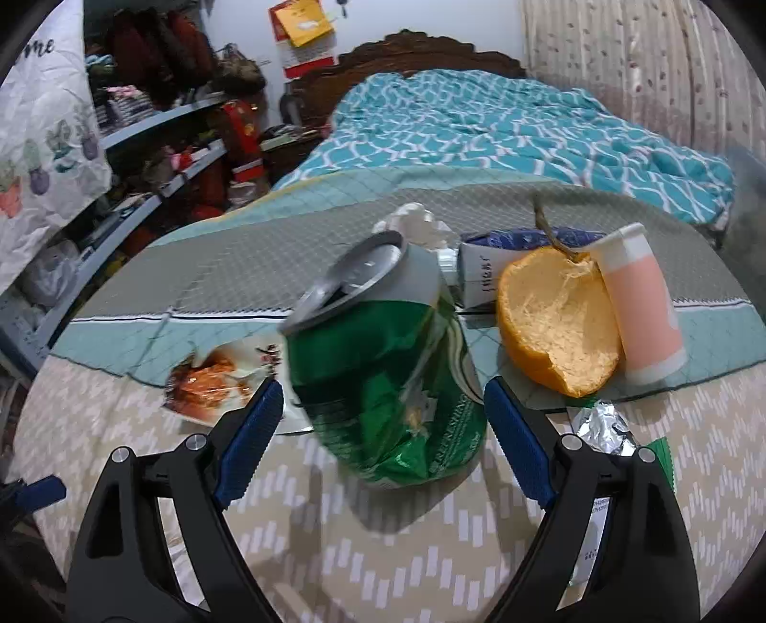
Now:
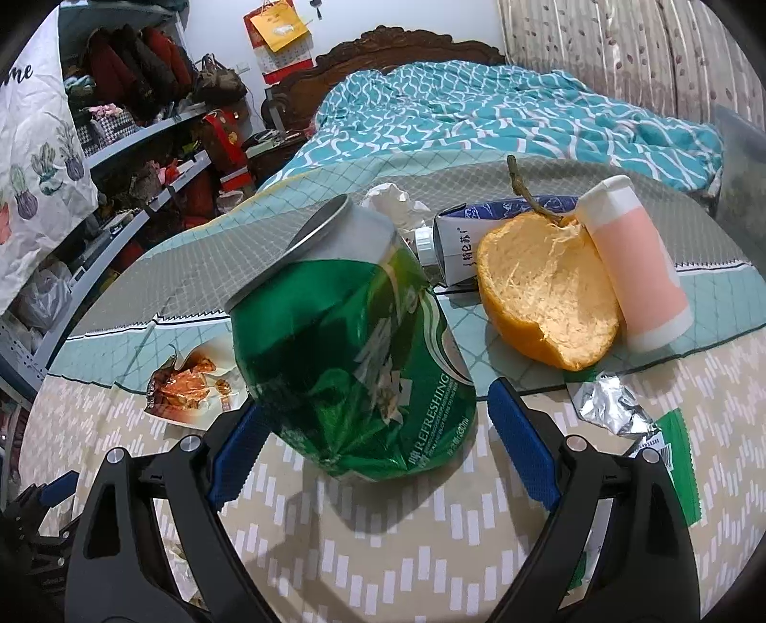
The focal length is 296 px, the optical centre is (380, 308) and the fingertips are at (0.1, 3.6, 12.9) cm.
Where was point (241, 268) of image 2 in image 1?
[259, 268]
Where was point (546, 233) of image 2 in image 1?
[561, 267]
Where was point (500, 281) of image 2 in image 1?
[515, 309]
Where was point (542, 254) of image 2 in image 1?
[555, 286]
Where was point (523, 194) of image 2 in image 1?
[544, 229]
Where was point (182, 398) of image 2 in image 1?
[202, 396]
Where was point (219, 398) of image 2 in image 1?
[240, 399]
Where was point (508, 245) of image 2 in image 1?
[526, 276]
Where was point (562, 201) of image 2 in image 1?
[578, 236]
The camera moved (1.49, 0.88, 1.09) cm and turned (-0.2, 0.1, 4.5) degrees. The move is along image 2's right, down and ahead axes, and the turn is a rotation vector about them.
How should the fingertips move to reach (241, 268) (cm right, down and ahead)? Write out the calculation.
Match in image 1: (259, 268)
Lens distortion: too large to triangulate
Estimated depth ≈ 30.1 cm
Right of the camera ≈ -15.6 cm
Down from the camera ≈ -4.4 cm
Offset = (right, down, depth) − fingertips = (-15.6, -4.4, 30.1) − (0.1, 3.6, 12.9) = (-15.7, -8.0, 17.2) cm
Would the fingertips close on that exact spot? no
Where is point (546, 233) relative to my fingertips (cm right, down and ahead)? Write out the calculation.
Match in image 1: (561, 267)
Lens distortion: too large to triangulate
Estimated depth ≈ 14.8 cm
Right of the camera ≈ 9.6 cm
Down from the camera ≈ -4.3 cm
Offset = (right, down, depth) − fingertips = (9.6, -4.3, 14.8) − (0.1, 3.6, 12.9) = (9.5, -7.9, 1.9) cm
Would the fingertips close on that exact spot? no
